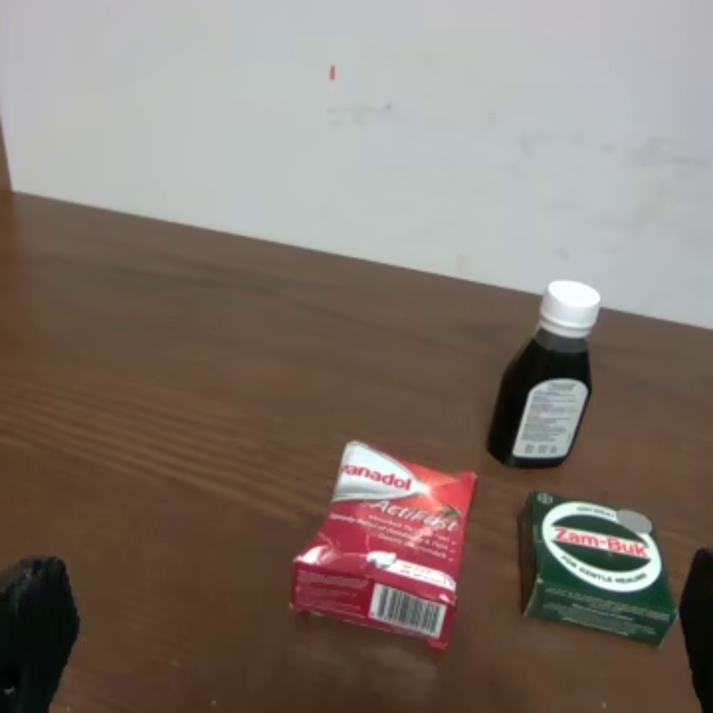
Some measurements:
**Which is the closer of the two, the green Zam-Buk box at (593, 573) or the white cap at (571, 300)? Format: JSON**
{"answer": "green Zam-Buk box"}

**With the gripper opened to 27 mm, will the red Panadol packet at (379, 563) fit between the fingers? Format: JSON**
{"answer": false}

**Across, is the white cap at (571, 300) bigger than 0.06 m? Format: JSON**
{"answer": false}

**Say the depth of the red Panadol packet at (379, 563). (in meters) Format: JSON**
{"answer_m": 0.27}

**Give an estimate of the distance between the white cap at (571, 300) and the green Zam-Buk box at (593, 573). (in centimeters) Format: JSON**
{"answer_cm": 14}

